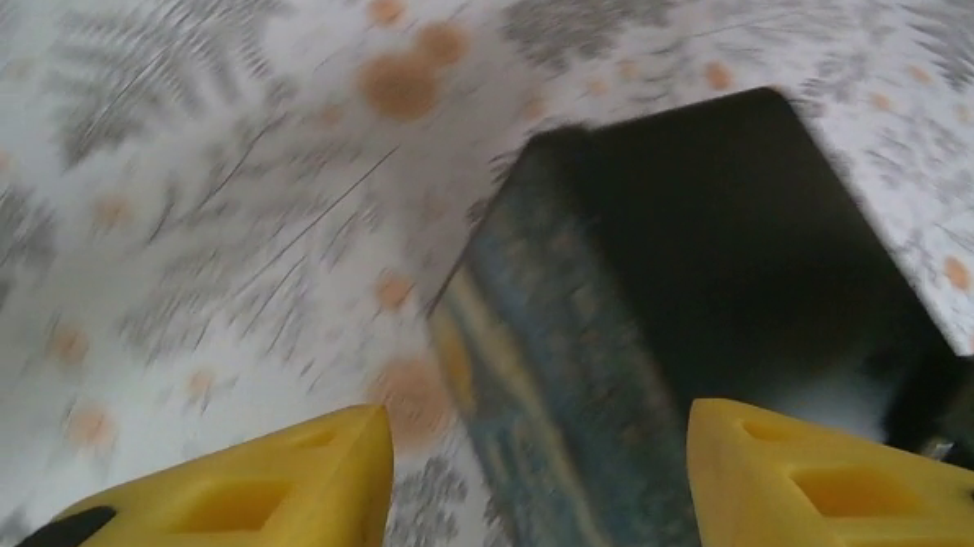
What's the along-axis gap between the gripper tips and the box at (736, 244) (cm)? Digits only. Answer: 6.9
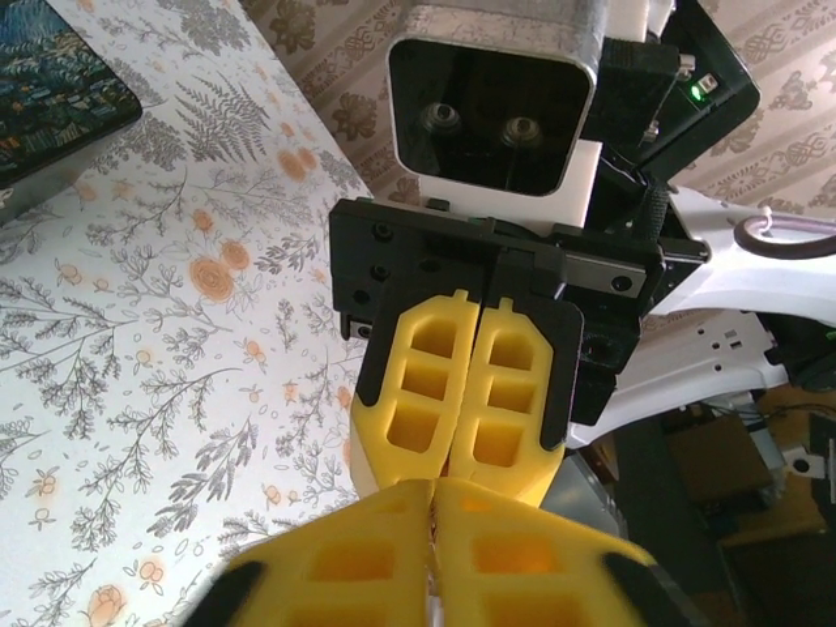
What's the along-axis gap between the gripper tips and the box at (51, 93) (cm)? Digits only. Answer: 21.6
